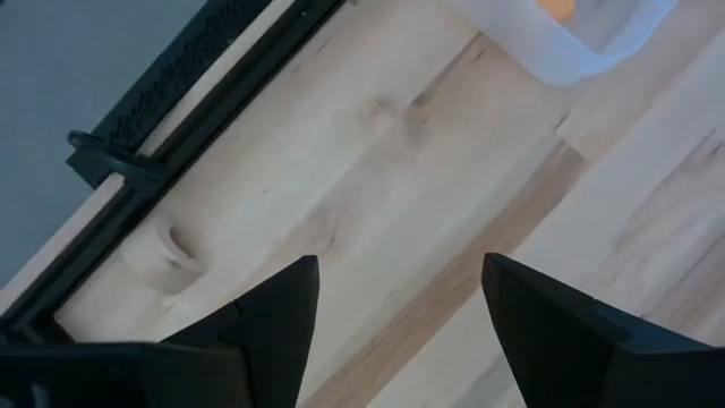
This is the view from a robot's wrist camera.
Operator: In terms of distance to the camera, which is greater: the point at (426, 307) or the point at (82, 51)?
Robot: The point at (82, 51).
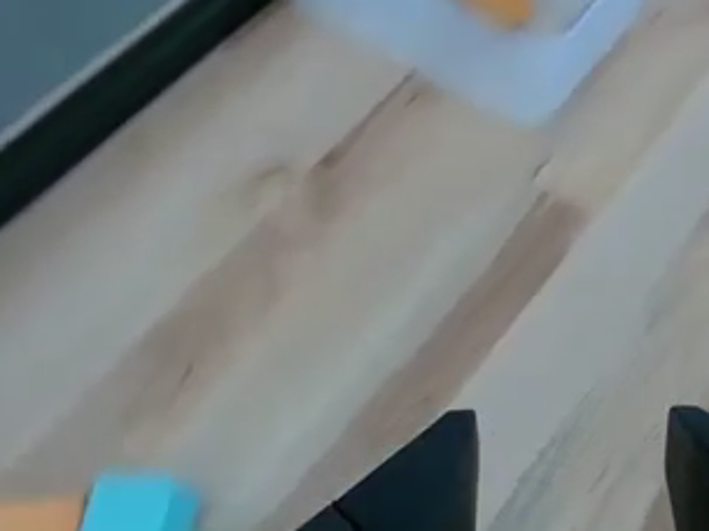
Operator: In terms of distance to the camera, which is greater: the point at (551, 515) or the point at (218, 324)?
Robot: The point at (218, 324).
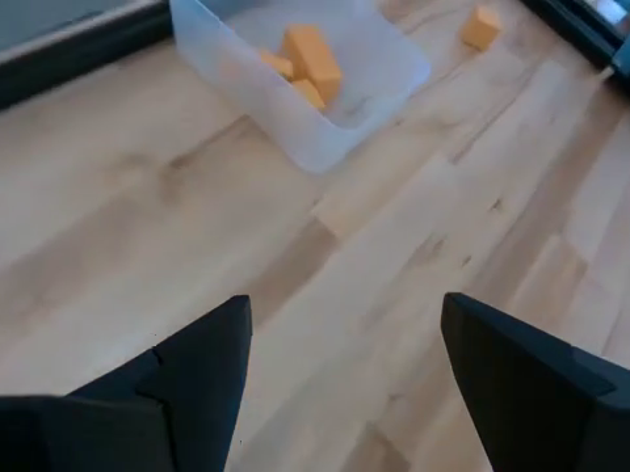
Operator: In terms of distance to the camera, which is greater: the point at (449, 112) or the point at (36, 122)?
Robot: The point at (449, 112).
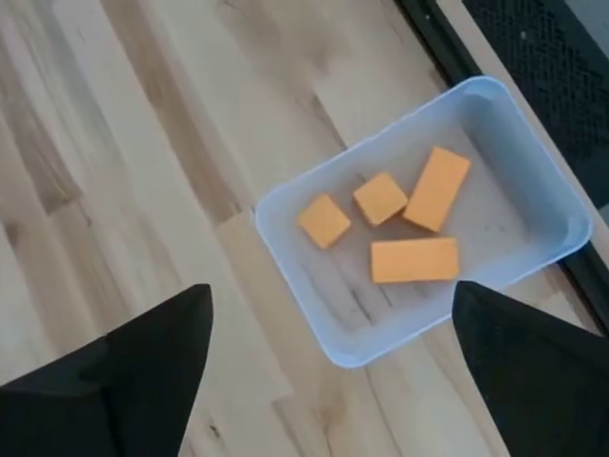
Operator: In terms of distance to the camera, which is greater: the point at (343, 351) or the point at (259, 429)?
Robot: The point at (259, 429).
